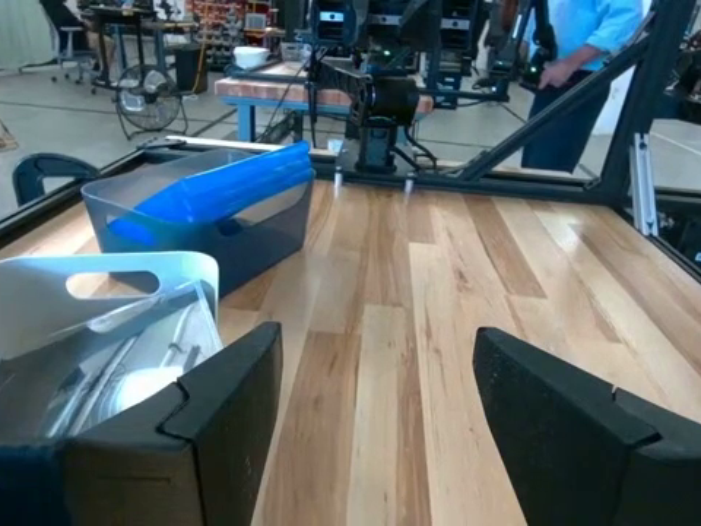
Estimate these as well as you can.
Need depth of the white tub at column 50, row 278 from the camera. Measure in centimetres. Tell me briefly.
Somewhere near 30.1cm.
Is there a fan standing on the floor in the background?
Yes, there is.
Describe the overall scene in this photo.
A wooden tabletop with a dark metal frame sits in a workshop, with two plastic bins on its left side and dark gripper fingers in the foreground. Robotic equipment stands at the far edge of the table. Behind it are more work areas and part of a person in a blue shirt.
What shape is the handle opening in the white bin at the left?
An elongated oval
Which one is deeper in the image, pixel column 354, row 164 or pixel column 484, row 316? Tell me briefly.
Pixel column 354, row 164.
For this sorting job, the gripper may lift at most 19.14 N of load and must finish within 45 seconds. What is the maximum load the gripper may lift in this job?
19.14 N
